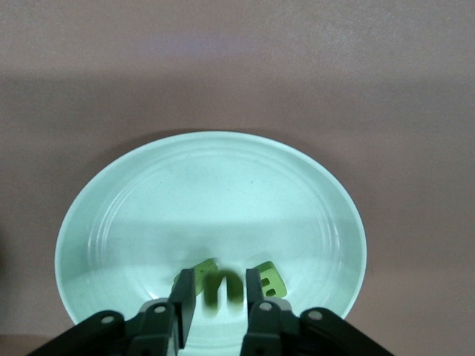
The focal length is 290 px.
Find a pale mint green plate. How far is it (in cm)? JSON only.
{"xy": [243, 200], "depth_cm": 19.3}
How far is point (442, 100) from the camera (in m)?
0.186
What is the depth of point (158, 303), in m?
0.119
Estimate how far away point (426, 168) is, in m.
0.203
